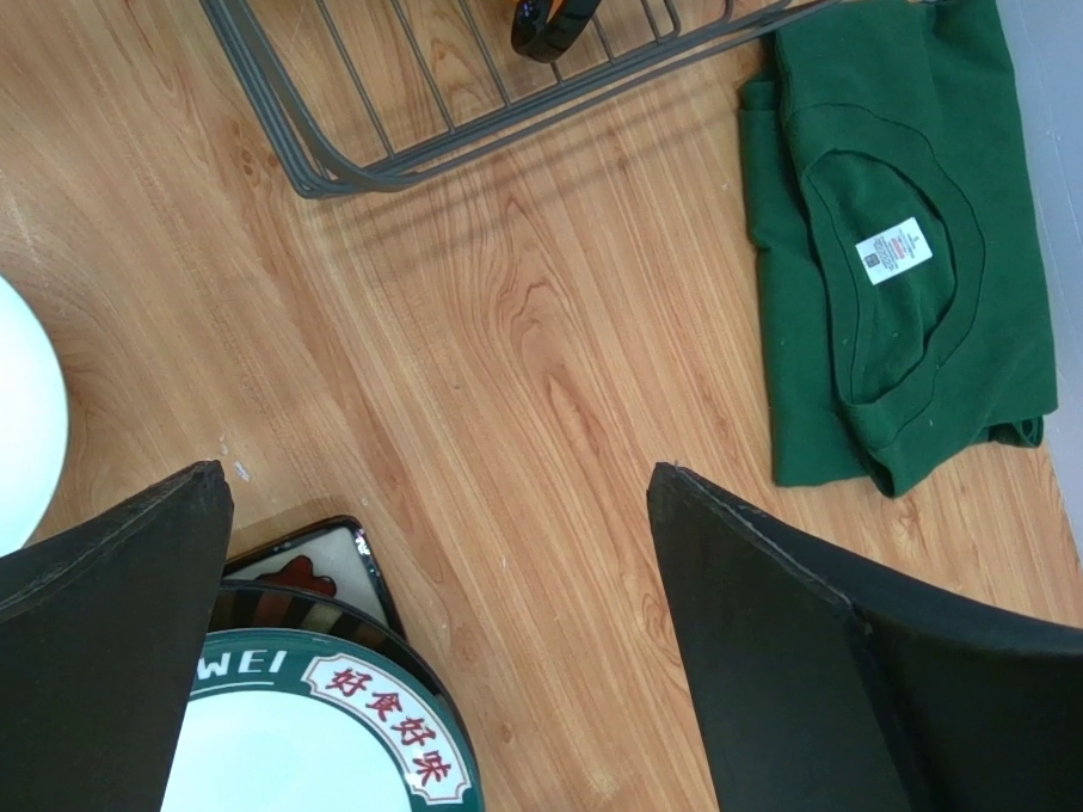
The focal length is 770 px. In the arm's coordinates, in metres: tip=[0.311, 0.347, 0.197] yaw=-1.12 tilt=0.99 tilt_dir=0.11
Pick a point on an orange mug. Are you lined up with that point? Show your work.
Orange mug: pixel (546, 25)
Going straight down, the gripper lands at: (248, 446)
Error right in the image ≈ 0.095 m
Error up in the image ≈ 0.158 m
Image right, in the arm's axes = (cos(yaw), sin(yaw)) = (cos(-1.12), sin(-1.12)) = (0.436, -0.900)
Image up, in the arm's axes = (-sin(yaw), cos(yaw)) = (0.900, 0.436)
Move = error right × image right + error up × image up = 0.095 × (0.436, -0.900) + 0.158 × (0.900, 0.436) = (0.184, -0.017) m
Goal = tip + move = (0.311, 0.347) + (0.184, -0.017) = (0.495, 0.330) m
Distance to move = √(0.184² + (-0.017)²) = 0.185 m
Lined up (within 0.02 m)? 0.185 ≥ 0.02, so no
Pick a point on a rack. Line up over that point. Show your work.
Rack: pixel (318, 22)
Going straight down, the gripper lands at: (248, 446)
Error right in the image ≈ 0.026 m
Error up in the image ≈ 0.175 m
Image right, in the arm's axes = (cos(yaw), sin(yaw)) = (cos(-1.12), sin(-1.12)) = (0.436, -0.900)
Image up, in the arm's axes = (-sin(yaw), cos(yaw)) = (0.900, 0.436)
Move = error right × image right + error up × image up = 0.026 × (0.436, -0.900) + 0.175 × (0.900, 0.436) = (0.169, 0.053) m
Goal = tip + move = (0.311, 0.347) + (0.169, 0.053) = (0.480, 0.400) m
Distance to move = √(0.169² + 0.053²) = 0.177 m
Lined up before moving (within 0.02 m)? 0.177 ≥ 0.02, so no
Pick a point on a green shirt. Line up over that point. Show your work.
Green shirt: pixel (880, 117)
Going straight down, the gripper lands at: (248, 446)
Error right in the image ≈ 0.335 m
Error up in the image ≈ 0.174 m
Image right, in the arm's axes = (cos(yaw), sin(yaw)) = (cos(-1.12), sin(-1.12)) = (0.436, -0.900)
Image up, in the arm's axes = (-sin(yaw), cos(yaw)) = (0.900, 0.436)
Move = error right × image right + error up × image up = 0.335 × (0.436, -0.900) + 0.174 × (0.900, 0.436) = (0.303, -0.226) m
Goal = tip + move = (0.311, 0.347) + (0.303, -0.226) = (0.614, 0.121) m
Distance to move = √(0.303² + (-0.226)²) = 0.378 m
Lined up before moving (within 0.02 m)? 0.378 ≥ 0.02, so no
